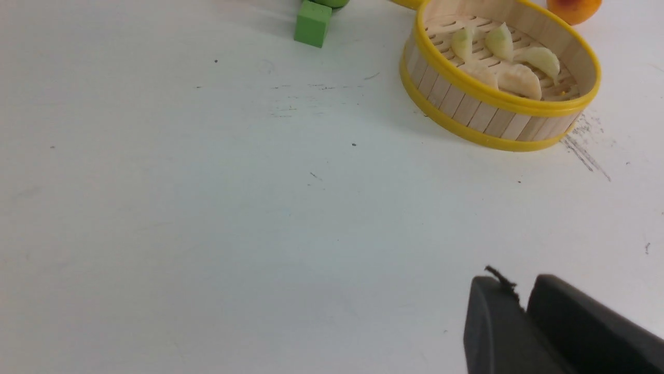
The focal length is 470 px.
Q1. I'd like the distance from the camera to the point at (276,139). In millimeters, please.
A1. ~462 millimeters

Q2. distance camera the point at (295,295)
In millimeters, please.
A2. ~364 millimeters

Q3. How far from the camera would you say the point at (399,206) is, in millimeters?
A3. ~441 millimeters

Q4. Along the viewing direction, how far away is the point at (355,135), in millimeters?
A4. ~488 millimeters

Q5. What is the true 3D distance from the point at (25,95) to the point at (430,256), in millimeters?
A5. ~398 millimeters

